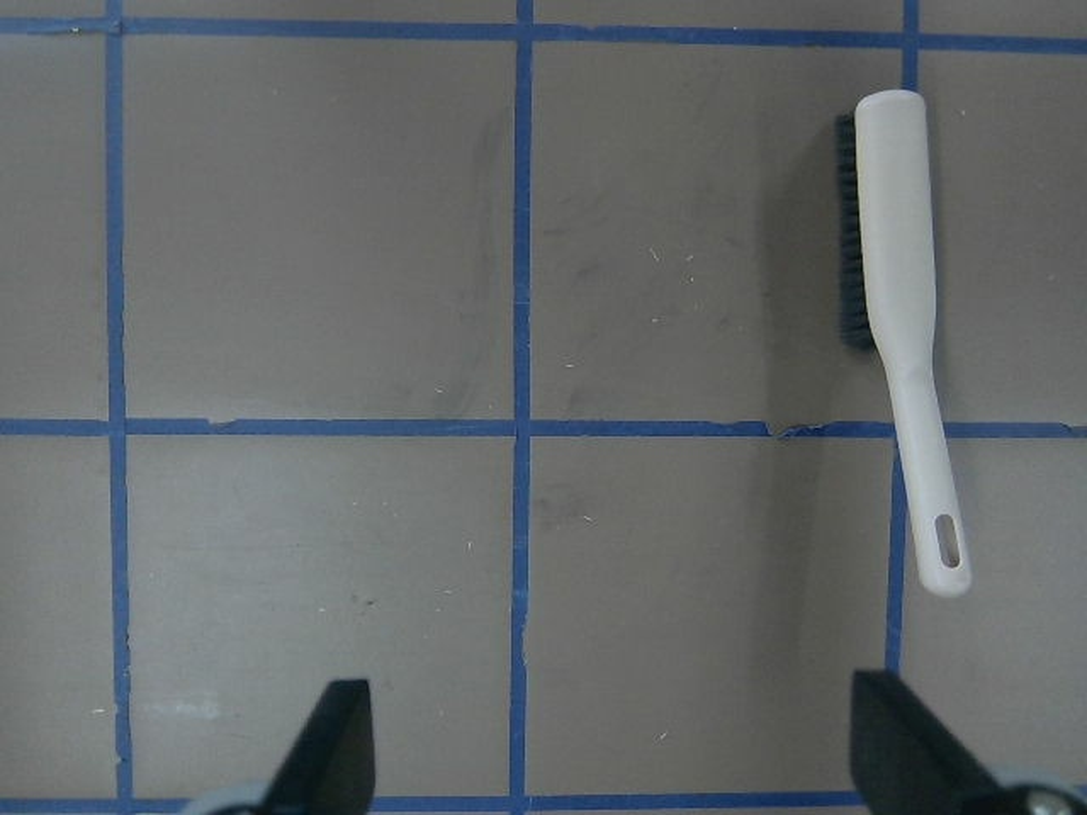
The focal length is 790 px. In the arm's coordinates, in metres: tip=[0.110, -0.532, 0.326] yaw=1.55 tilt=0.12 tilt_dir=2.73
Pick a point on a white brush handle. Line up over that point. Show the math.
White brush handle: at (892, 131)
Going straight down, the gripper lands at: (547, 507)
Error right in the picture ≈ 0.190 m
Error up in the picture ≈ 0.209 m
Picture right, in the arm's axes = (cos(yaw), sin(yaw)) = (cos(1.55), sin(1.55)) = (0.021, 1.000)
Picture up, in the arm's axes = (-sin(yaw), cos(yaw)) = (-1.000, 0.021)
Move = error right × picture right + error up × picture up = 0.190 × (0.021, 1.000) + 0.209 × (-1.000, 0.021) = (-0.205, 0.194) m
Goal = tip + move = (0.110, -0.532) + (-0.205, 0.194) = (-0.095, -0.338) m
Length of the move = √((-0.205)² + 0.194²) = 0.282 m
Lined up before the move (within 0.02 m)? 0.282 ≥ 0.02, so no
